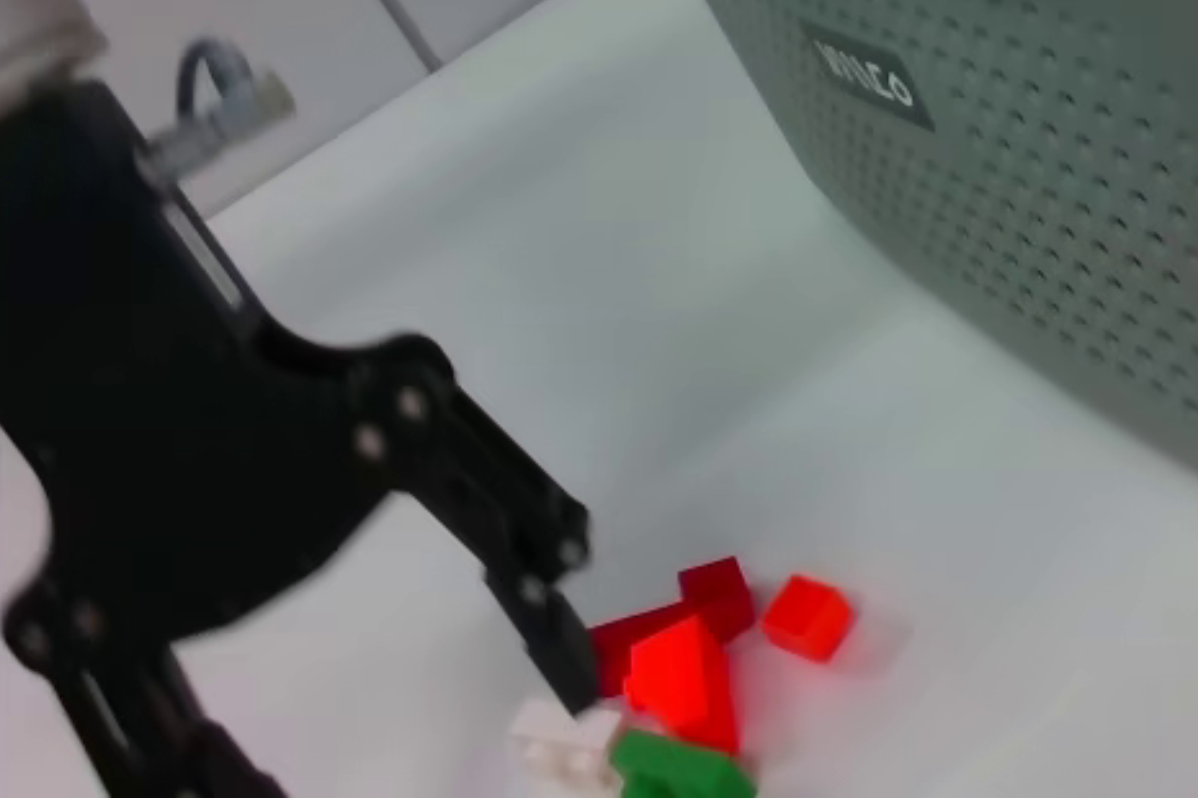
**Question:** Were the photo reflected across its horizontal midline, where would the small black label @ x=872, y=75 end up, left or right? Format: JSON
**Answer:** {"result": "right"}

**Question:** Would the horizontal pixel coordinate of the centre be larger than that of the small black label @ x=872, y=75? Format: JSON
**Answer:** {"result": "no"}

